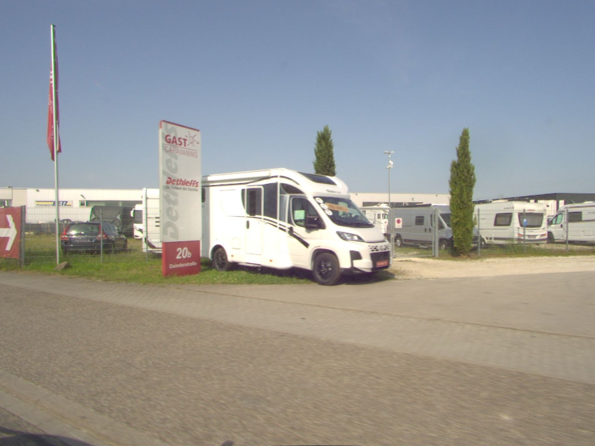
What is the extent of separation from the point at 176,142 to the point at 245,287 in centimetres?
441

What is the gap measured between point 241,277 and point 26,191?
248 feet

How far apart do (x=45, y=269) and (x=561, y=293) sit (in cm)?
1399

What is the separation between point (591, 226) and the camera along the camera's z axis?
836 inches

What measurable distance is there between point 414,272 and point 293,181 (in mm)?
4427

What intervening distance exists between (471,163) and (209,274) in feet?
37.4

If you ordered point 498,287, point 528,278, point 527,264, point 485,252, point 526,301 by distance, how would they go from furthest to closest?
point 485,252 > point 527,264 > point 528,278 > point 498,287 > point 526,301

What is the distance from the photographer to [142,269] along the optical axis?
10898 millimetres

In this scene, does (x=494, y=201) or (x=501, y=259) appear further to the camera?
(x=494, y=201)

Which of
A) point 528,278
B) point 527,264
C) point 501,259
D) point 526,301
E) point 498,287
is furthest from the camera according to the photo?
point 501,259

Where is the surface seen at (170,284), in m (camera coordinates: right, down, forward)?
(-2.96, 1.37, 8.69)

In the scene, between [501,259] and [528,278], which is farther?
[501,259]

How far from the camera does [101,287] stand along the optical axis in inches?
344

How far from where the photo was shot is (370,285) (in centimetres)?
821

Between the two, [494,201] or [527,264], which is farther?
[494,201]

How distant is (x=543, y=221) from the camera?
18.2 m

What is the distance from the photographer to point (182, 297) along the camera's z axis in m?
7.36

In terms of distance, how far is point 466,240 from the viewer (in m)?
14.9

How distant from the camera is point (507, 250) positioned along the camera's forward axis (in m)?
16.9

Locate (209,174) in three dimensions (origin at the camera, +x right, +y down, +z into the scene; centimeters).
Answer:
(-265, -140, 1119)

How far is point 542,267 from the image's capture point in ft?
37.7

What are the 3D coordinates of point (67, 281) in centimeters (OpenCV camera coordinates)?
(-586, 144, 964)

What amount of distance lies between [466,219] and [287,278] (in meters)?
9.25
